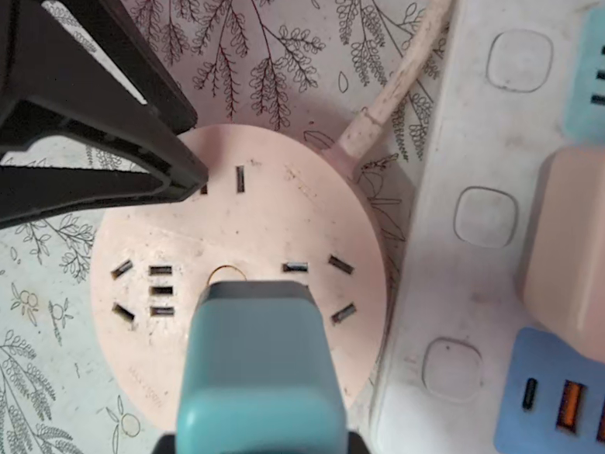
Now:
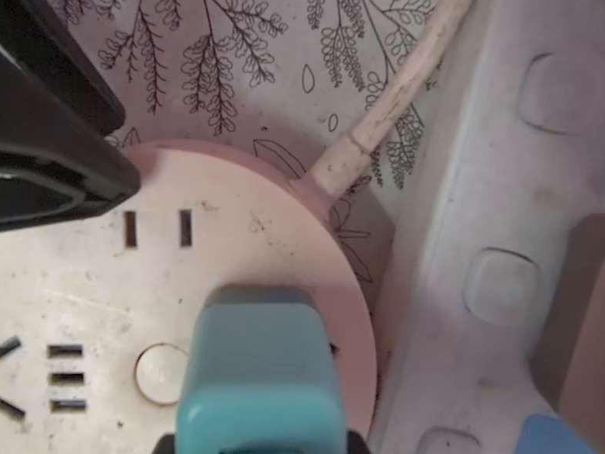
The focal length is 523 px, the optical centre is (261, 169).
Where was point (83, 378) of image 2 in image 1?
[172, 290]
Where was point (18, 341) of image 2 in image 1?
[130, 263]
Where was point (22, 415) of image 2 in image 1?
[132, 317]
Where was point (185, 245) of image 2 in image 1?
[240, 191]
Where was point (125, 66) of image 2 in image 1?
[210, 86]
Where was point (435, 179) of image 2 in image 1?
[431, 139]
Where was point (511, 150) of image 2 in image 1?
[486, 108]
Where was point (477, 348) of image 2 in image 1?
[473, 269]
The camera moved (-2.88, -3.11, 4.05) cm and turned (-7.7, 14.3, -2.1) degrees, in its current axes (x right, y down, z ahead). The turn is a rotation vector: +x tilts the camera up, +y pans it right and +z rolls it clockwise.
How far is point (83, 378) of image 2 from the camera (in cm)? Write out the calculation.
Same point in image 1: (172, 290)
Lens distortion: small, but non-square pixels can throw off triangulation
Depth by eye ≈ 12.3 cm
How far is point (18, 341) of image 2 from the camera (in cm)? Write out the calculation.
Same point in image 1: (130, 263)
Lens distortion: small, but non-square pixels can throw off triangulation
Depth by eye ≈ 12.2 cm
